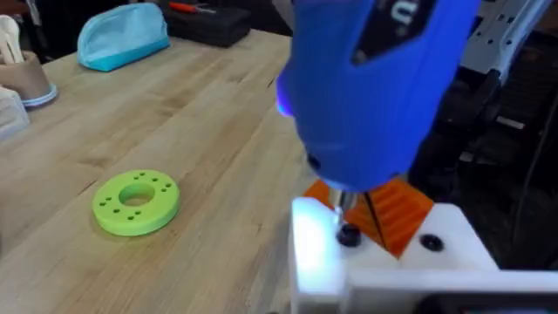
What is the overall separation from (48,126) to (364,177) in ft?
1.703

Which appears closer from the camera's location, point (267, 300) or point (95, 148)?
point (267, 300)

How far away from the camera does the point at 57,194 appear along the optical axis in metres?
0.364

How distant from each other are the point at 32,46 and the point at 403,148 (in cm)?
292.0

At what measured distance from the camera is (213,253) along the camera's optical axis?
1.066ft

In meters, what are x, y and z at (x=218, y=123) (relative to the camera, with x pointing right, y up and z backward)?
(-0.095, 0.060, -0.521)

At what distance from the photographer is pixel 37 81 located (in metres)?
0.488

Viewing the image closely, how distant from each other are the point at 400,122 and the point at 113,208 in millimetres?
326

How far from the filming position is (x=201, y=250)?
32.5 centimetres

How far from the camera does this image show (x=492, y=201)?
1.683 m

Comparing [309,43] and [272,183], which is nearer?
[309,43]

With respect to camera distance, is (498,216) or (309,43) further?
(498,216)

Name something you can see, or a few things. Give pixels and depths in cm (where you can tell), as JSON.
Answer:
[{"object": "dark screw", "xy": [348, 235]}, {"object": "white holder block", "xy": [384, 262]}, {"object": "screwdriver", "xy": [375, 87], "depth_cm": 7.7}]

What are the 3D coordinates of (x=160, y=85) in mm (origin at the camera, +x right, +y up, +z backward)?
(-220, 143, -603)

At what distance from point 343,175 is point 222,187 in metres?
0.322

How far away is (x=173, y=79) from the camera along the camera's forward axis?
63.0 centimetres

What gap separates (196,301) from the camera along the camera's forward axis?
0.931ft

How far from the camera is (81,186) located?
37.8 centimetres
